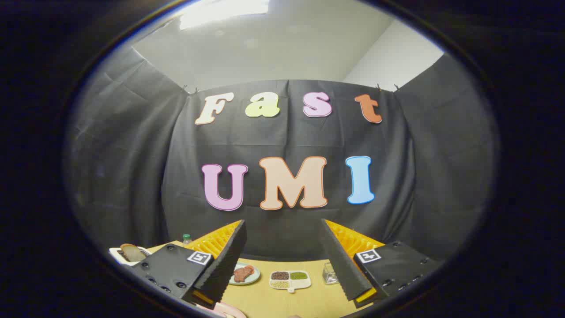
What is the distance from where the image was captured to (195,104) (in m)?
0.980

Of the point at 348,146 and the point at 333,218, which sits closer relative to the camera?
the point at 333,218

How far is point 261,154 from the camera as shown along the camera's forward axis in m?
0.781

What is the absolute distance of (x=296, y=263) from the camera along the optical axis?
0.547 m

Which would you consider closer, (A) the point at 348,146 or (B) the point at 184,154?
(A) the point at 348,146

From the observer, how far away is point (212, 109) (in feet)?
3.028

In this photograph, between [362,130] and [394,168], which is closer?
[394,168]

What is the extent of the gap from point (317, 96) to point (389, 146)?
589 mm

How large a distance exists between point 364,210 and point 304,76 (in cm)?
181.9

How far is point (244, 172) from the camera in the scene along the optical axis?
2.499 ft

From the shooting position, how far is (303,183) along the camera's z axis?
2.356 ft

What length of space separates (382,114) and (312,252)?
1071 millimetres

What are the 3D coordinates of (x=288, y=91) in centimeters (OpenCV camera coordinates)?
(1.1, -58.6, 88.7)

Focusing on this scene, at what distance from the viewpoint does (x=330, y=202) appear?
0.687 meters

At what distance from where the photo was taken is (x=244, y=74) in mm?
1411

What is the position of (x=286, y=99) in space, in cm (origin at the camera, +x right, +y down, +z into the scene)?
(-0.1, -49.4, 86.1)

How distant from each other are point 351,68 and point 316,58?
0.505 meters
